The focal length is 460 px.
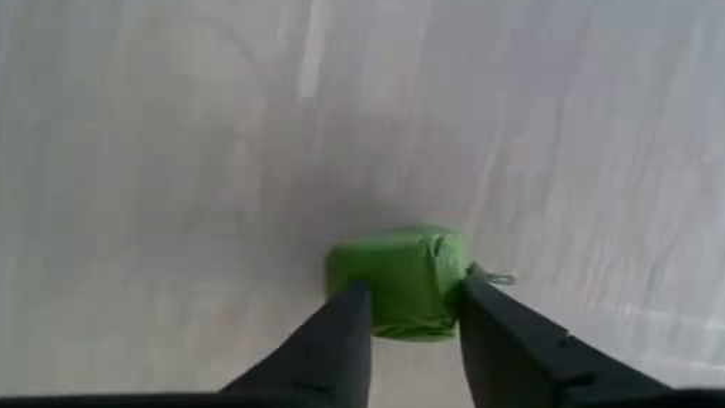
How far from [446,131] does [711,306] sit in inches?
3.84

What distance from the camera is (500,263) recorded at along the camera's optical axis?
0.426 feet

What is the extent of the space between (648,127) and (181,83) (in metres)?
0.129

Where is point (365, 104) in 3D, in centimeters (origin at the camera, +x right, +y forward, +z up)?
(0.1, 12.4, 2.6)

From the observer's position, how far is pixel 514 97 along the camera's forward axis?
126 mm

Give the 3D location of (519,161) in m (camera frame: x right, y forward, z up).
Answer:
(0.044, 0.127, 0.012)

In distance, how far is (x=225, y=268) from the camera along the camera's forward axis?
0.126m

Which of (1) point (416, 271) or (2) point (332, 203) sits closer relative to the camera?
(1) point (416, 271)

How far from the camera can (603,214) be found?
0.130 meters

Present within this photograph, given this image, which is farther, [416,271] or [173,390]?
[173,390]

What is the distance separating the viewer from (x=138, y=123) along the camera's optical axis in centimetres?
12.2

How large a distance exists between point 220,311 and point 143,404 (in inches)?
3.80

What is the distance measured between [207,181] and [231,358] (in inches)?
1.95

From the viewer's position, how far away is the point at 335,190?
0.413 ft

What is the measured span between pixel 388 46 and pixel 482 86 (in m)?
0.028

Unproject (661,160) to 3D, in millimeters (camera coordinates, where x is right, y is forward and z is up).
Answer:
(86, 129, 13)

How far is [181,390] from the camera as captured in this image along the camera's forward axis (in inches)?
5.08

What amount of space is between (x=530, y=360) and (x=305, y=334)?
3.5 cm

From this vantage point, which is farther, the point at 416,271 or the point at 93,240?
the point at 93,240

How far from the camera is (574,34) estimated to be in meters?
0.125

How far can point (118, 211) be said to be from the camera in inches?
4.87
